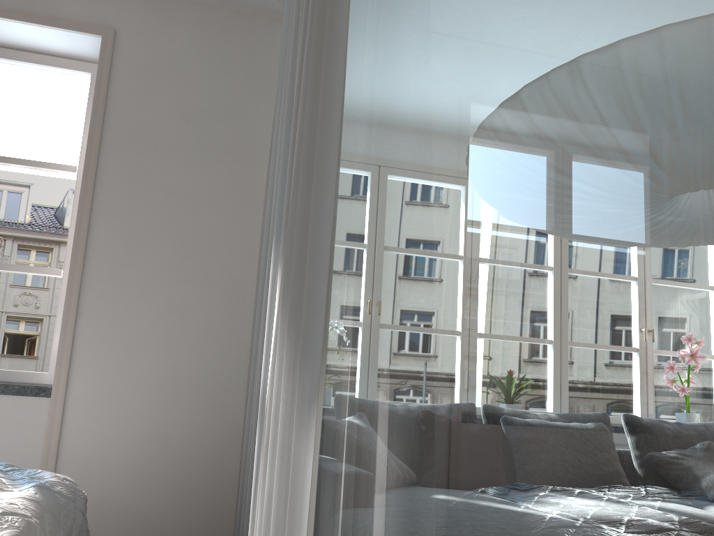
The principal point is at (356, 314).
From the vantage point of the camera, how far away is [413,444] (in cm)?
82

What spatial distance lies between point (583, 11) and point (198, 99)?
111 inches

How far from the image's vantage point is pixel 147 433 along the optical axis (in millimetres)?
2743

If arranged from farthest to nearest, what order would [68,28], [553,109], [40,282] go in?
[40,282] → [68,28] → [553,109]

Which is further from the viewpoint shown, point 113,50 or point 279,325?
point 113,50

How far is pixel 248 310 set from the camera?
9.61ft

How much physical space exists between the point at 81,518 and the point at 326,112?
1441 millimetres

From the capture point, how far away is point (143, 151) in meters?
2.93

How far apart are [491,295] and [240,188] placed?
2556mm

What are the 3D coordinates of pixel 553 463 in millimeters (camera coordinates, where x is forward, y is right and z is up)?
(487, 155, -118)

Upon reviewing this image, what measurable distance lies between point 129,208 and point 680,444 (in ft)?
9.41

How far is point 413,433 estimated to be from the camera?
0.83 m

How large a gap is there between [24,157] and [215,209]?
30319 mm

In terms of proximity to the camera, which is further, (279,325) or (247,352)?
(247,352)

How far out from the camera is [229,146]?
3030 mm

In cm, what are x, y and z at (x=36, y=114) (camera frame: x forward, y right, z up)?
(2849, -1480, 924)

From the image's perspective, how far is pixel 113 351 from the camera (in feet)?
9.07

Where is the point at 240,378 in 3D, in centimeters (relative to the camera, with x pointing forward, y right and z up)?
(287, -54, -30)

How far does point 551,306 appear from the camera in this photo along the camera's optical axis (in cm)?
51

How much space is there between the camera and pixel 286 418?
1.15 m

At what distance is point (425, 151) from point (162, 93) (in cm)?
249

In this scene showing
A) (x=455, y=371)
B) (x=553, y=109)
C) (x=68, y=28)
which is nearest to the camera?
(x=553, y=109)

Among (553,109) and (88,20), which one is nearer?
(553,109)
